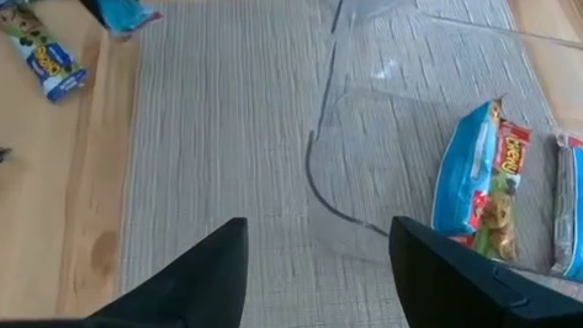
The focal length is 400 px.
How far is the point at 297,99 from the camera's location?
349mm

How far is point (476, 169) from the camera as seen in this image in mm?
283

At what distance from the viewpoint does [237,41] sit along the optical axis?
1.226ft

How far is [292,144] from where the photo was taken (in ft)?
1.081

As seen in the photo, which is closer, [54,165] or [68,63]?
[54,165]

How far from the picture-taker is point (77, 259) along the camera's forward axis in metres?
0.282

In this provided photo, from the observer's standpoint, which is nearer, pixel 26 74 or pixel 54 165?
pixel 54 165

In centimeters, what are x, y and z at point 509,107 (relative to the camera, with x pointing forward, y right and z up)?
(35.5, 19.3, 5.0)

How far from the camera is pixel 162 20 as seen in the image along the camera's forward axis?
1.249 feet

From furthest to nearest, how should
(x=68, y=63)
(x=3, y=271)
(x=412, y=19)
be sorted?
(x=412, y=19)
(x=68, y=63)
(x=3, y=271)

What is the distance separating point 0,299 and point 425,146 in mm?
337

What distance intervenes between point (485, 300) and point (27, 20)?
0.424 meters

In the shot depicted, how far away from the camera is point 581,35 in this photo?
39.8 centimetres

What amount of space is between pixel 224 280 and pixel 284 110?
0.895 ft

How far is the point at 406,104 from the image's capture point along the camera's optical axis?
0.351 m

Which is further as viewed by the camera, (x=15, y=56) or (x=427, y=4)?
(x=427, y=4)

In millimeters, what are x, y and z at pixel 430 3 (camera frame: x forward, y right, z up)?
(406, 141, 163)

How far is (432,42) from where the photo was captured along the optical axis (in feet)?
1.258

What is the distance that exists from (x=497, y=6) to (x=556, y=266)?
0.263 meters

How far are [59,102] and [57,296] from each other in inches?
6.39

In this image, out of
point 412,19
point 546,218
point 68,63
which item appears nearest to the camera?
point 546,218

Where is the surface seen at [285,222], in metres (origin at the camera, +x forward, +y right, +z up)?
(0.301, -0.005, -0.044)

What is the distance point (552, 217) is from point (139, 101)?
0.347 metres
